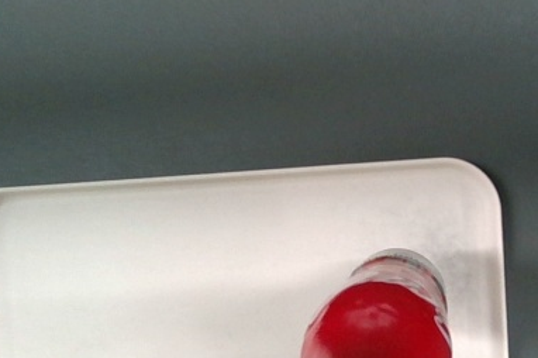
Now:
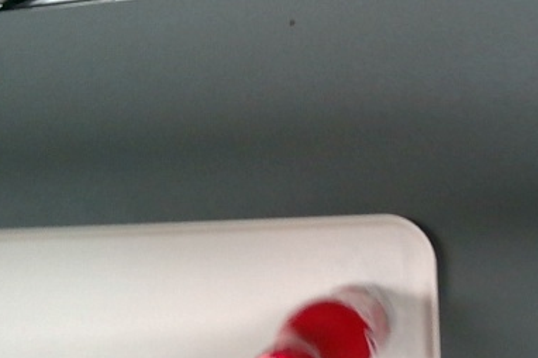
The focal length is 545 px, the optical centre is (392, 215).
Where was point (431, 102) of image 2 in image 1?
[492, 27]
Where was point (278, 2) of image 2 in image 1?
out of view
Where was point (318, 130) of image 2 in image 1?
[364, 64]
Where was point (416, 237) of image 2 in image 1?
[478, 182]
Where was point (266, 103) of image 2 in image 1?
[304, 35]
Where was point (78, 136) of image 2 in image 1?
[96, 79]
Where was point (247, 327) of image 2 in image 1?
[291, 285]
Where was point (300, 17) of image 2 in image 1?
out of view
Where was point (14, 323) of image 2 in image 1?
[42, 285]
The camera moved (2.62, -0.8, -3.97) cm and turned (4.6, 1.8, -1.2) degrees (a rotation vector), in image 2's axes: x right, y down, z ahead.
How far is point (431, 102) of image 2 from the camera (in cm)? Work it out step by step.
Match in image 1: (492, 27)
Lens distortion: small
With the camera's turn undone = (492, 27) rotated by (-4.6, -1.8, 1.2) degrees = (476, 77)
Shift in x = 476 - 431 = 45 px
Pixels from centre = 476 - 392 = 84 px
Depth = (focal length * move right - pixels from centre * move ahead) / shift = (545 * 2.62 - 84 * (-3.97)) / 45 = (1427.9 - (-333.48)) / 45 = 1761.38 / 45 = 39.1 cm
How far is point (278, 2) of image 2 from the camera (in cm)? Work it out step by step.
Match in image 1: out of view, so can't triangulate
Depth ≈ 40.4 cm
